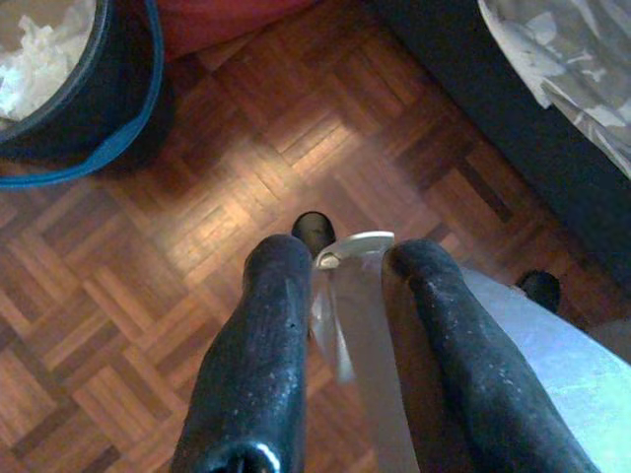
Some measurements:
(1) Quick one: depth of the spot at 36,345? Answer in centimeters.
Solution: 61.6
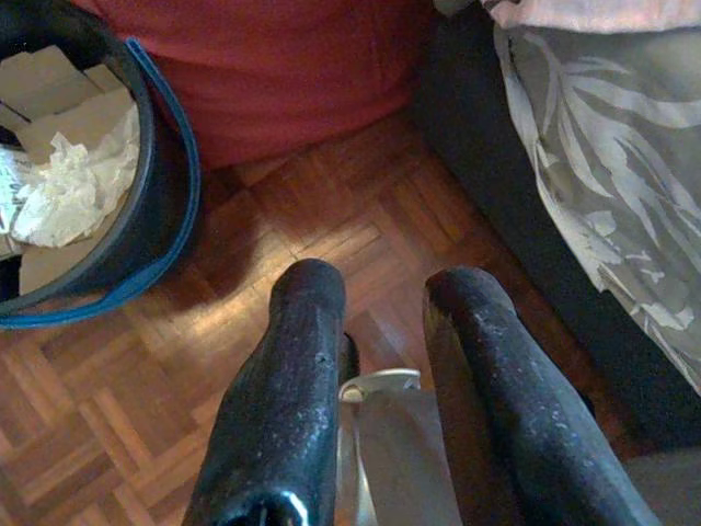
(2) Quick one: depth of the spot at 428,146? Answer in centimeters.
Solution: 66.1
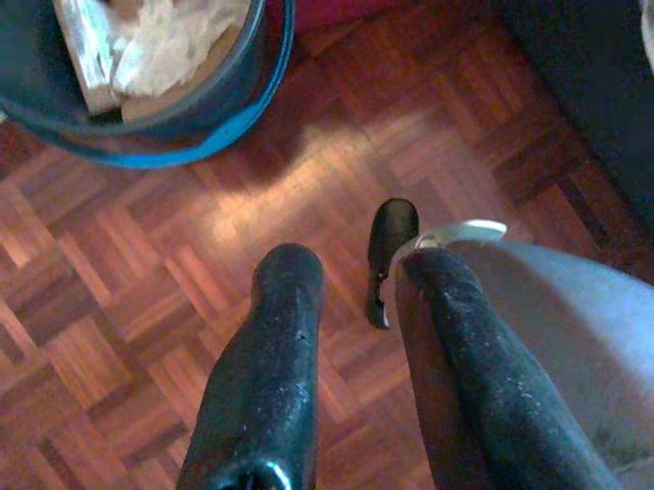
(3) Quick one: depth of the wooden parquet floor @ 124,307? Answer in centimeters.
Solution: 64.1
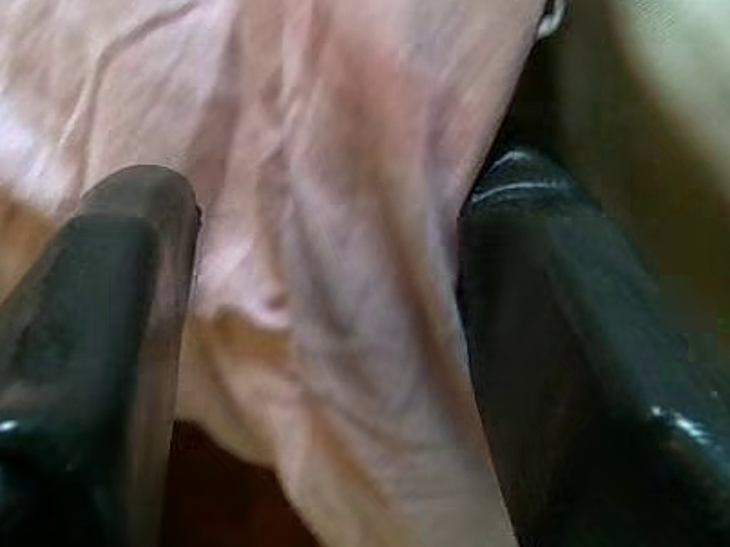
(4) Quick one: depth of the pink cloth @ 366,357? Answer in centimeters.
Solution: 10.6
